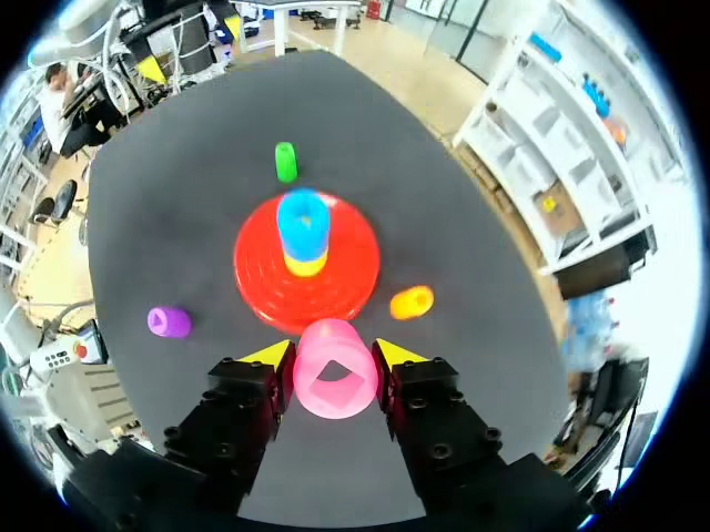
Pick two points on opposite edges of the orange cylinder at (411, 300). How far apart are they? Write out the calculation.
Real size ~ 3.1 cm
Edges: (408, 289), (417, 317)
Size in pixels = sqrt((417 - 408)**2 + (317 - 289)**2) = 29 px
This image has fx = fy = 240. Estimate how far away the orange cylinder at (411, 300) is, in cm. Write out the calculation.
Depth = focal length * real size / size in pixels = 240 * 3.1 / 29 = 25.7 cm
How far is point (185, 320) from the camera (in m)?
0.231
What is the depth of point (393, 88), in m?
1.499
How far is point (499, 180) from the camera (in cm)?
116.1
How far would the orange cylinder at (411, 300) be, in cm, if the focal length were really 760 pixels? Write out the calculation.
Depth = focal length * real size / size in pixels = 760 * 3.1 / 29 = 81.2 cm
